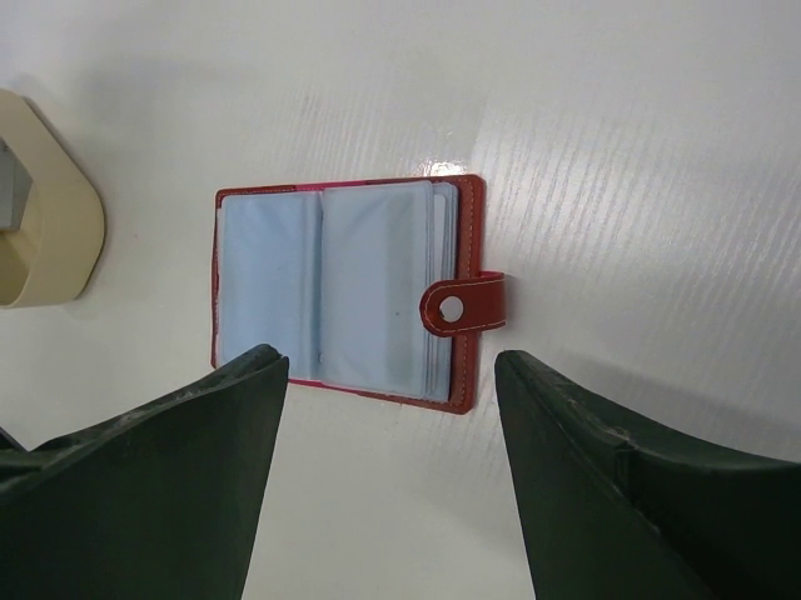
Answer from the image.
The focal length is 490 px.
The estimated width of the card holder near (327, 269) is 10 centimeters.
